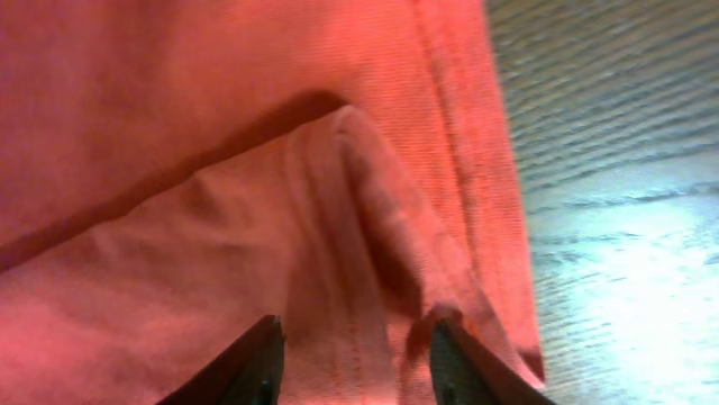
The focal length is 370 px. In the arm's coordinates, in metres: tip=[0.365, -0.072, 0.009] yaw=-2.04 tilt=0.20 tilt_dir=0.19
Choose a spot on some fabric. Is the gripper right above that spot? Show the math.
Fabric: pixel (170, 135)
Going straight down, the gripper lands at: (362, 305)
Error right in the picture ≈ -0.057 m
Error up in the picture ≈ 0.048 m
Picture right, in the arm's axes = (cos(yaw), sin(yaw)) = (cos(-2.04), sin(-2.04)) = (-0.452, -0.892)
Picture up, in the arm's axes = (-sin(yaw), cos(yaw)) = (0.892, -0.452)
Move = error right * picture right + error up * picture up = -0.057 * (-0.452, -0.892) + 0.048 * (0.892, -0.452) = (0.069, 0.029) m
New position = tip + move = (0.365, -0.072) + (0.069, 0.029) = (0.434, -0.043) m
Distance to move = sqrt(0.069^2 + 0.029^2) = 0.075 m
Lined up (within 0.02 m)? 0.075 >= 0.02, so no
